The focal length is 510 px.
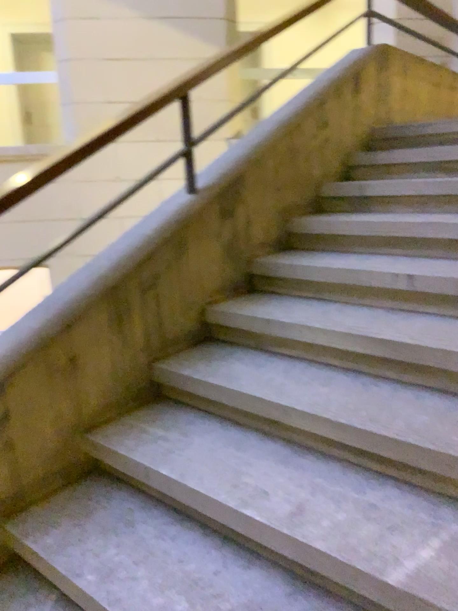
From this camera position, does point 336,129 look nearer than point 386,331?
No

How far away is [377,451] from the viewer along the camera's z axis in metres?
1.41

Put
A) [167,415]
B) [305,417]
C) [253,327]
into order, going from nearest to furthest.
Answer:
1. [305,417]
2. [167,415]
3. [253,327]

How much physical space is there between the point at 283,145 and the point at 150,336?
123 cm

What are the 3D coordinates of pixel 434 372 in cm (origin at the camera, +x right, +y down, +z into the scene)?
(66, 24, 164)

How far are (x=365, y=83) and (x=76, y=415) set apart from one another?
2661 mm

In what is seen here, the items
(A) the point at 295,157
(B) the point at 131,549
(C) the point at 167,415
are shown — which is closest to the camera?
(B) the point at 131,549

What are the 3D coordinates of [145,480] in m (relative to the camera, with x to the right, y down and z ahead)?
(-0.25, 0.55, 1.55)

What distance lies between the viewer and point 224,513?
1360 mm

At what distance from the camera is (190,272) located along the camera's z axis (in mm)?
2148

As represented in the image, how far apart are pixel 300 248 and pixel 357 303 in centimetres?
64

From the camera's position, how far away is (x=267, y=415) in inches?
64.4

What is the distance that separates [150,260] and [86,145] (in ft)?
1.54

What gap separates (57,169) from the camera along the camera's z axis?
5.62ft

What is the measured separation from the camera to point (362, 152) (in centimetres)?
308

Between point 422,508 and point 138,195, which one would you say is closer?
point 422,508

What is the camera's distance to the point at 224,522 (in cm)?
140

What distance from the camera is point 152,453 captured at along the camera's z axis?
1.59 meters

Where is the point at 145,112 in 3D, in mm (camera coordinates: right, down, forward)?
(-316, -715, 1962)

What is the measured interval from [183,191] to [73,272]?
23.7 inches

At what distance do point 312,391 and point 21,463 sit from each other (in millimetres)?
957

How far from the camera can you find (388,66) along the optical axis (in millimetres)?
3486

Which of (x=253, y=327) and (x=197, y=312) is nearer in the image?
(x=253, y=327)
